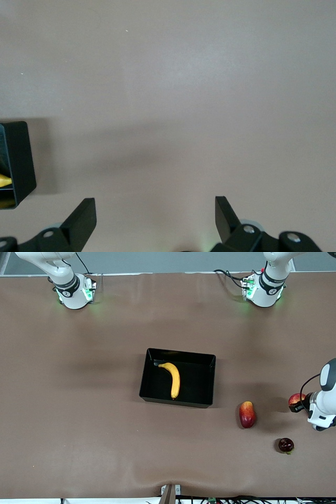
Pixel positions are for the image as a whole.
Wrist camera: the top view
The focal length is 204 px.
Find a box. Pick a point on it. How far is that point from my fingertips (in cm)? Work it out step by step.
Where the fingertips would meet: pixel (155, 200), depth ≈ 16.4 cm
Box: pixel (18, 157), depth ≈ 56.7 cm
Ahead = object depth − fingertip depth = 56.7 − 16.4 = 40.3 cm
Right of the fingertips ≈ -41.4 cm
Down from the fingertips ≈ 2.7 cm
Total distance = √(ahead² + right² + down²) = √(40.3² + (-41.4)² + 2.7²) = 57.8 cm
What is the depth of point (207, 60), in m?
0.591
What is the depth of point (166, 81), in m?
0.601
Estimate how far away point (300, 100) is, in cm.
61.1
